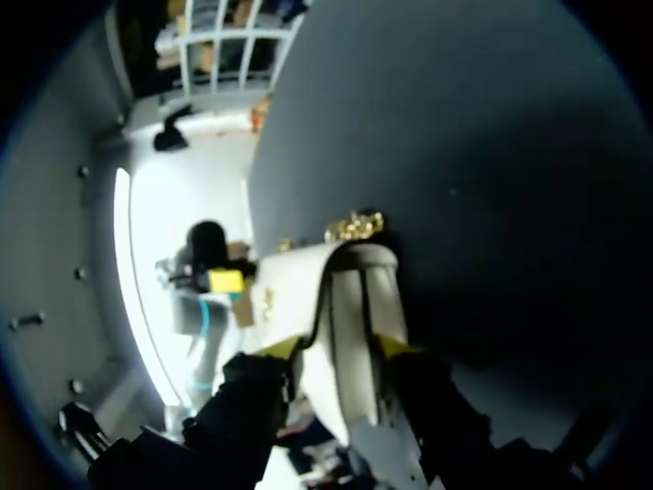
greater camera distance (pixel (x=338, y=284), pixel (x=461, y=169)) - Pixel (x=338, y=284).
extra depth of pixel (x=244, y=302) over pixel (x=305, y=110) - 175.3 cm.
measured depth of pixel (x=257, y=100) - 261.5 cm.
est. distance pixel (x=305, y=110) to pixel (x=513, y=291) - 25.0 cm.
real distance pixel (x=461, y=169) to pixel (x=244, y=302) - 217.0 cm.
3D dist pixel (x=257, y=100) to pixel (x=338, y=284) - 367.7 cm.
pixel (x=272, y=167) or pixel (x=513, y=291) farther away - Pixel (x=272, y=167).
